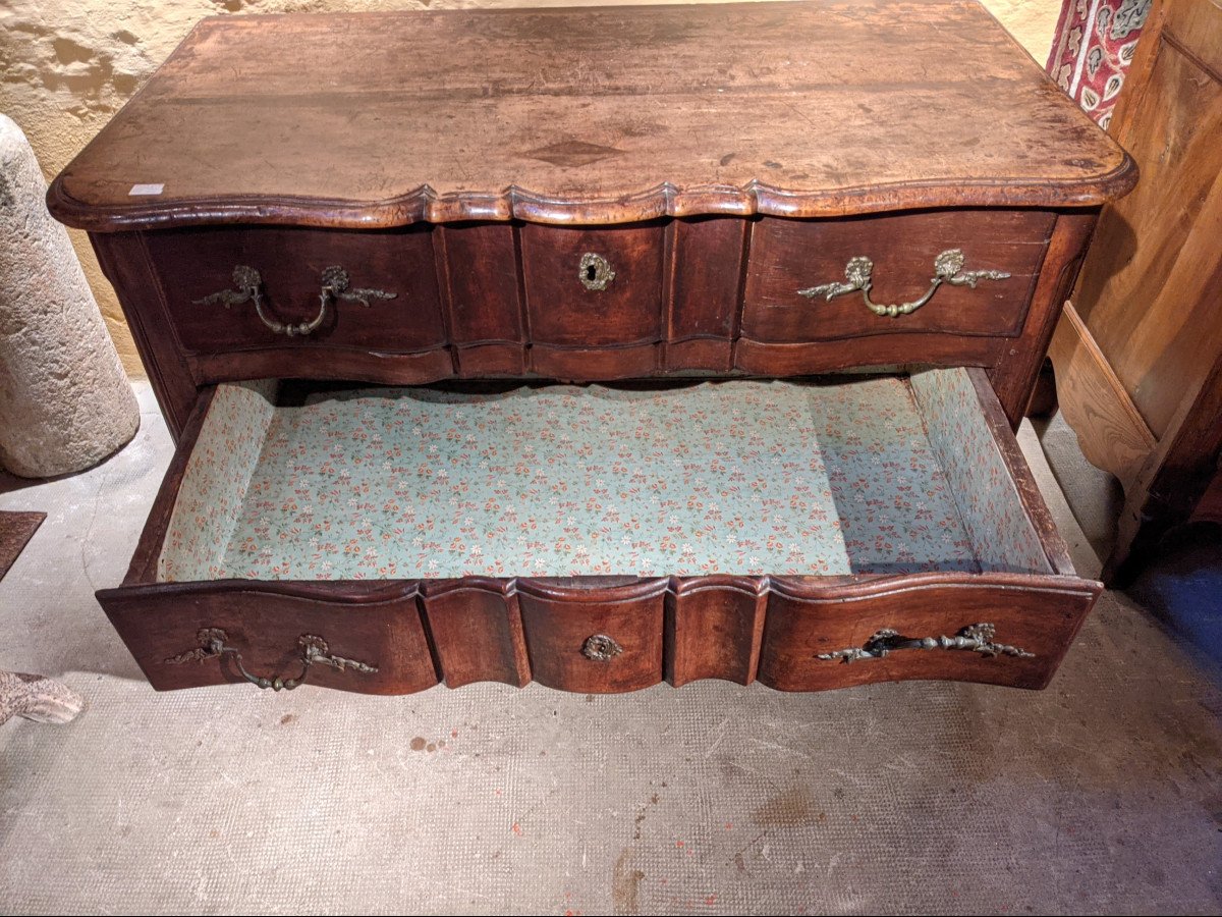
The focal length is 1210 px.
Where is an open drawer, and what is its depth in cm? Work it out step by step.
Pixel: (604, 538)
Endpoints: (142, 545), (1058, 538)
Apparent size = sqrt((1058 - 142)^2 + (545 - 538)^2) = 916 px
Actual size: about 104.0 cm
Distance from the camera = focal length * actual size / apparent size = 1210 * 104.0 / 916 = 137.4 cm
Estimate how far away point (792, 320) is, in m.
1.31
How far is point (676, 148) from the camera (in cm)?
127.0
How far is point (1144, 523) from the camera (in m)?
1.52
